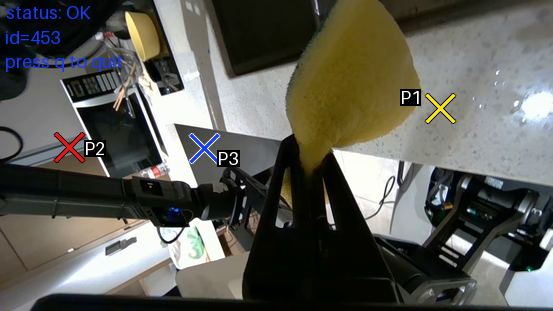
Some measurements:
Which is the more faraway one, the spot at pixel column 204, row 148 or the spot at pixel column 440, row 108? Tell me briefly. The spot at pixel column 204, row 148 is deeper.
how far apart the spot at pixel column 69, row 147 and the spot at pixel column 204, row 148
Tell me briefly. About 84.3 cm, straight-line.
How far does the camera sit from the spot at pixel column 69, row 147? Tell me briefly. Somewhere near 150.1 cm.
